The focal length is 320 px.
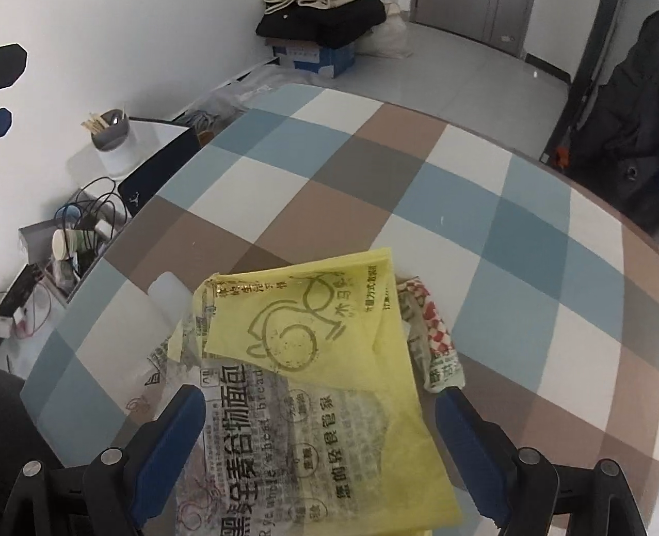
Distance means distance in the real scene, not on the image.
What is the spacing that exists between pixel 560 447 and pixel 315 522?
13.8 cm

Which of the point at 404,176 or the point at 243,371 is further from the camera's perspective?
the point at 404,176

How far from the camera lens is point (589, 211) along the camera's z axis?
205 mm

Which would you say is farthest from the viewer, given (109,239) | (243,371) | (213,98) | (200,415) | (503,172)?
(213,98)

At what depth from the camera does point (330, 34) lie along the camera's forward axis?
905 millimetres

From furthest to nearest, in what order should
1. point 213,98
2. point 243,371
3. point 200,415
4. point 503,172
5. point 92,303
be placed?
point 213,98
point 503,172
point 92,303
point 243,371
point 200,415

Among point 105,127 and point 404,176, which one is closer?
point 404,176

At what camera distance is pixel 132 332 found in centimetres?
16.2

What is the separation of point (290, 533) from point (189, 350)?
8.9 cm

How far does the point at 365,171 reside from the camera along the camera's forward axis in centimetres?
22.3

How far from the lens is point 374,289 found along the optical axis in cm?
13.7

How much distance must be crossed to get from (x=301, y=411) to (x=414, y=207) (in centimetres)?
14.8

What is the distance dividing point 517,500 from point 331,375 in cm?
8.2

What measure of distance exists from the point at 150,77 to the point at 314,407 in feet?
3.570

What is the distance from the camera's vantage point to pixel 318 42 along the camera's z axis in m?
0.944

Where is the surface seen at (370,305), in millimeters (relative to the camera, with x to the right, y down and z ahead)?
(17, 16, 133)

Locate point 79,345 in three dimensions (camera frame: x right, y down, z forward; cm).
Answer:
(-16.5, 4.6, 15.7)

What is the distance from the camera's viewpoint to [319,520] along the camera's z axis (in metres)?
0.085

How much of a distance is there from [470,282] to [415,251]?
0.038 m

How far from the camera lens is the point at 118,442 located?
12.8 centimetres

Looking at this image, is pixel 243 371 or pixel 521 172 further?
pixel 521 172

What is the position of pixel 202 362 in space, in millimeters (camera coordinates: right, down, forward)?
(-56, 40, 127)

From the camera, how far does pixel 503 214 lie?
0.202 meters
